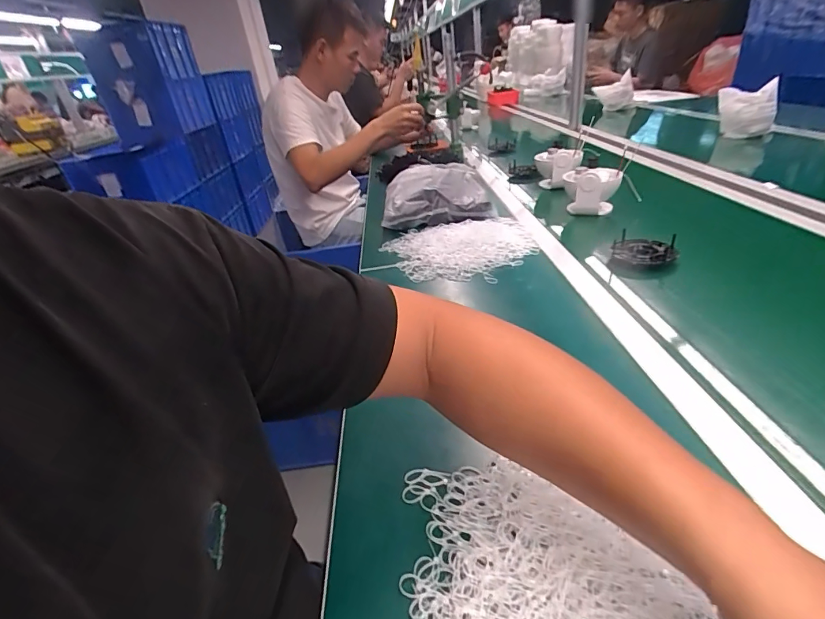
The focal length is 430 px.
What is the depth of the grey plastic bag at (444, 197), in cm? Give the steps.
Opposite edges: (381, 223), (492, 206)
True size: about 27.9 cm
Size in the image = sqrt((492 - 381)^2 + (223 - 206)^2) = 112 px
Depth = focal length * true size / size in the image = 430 * 27.9 / 112 = 107.1 cm
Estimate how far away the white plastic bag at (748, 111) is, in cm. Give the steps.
Opposite edges: (778, 76), (723, 136)
True size: about 25.8 cm
Size in the image = sqrt((778 - 723)^2 + (136 - 76)^2) = 81 px
Depth = focal length * true size / size in the image = 430 * 25.8 / 81 = 137.0 cm
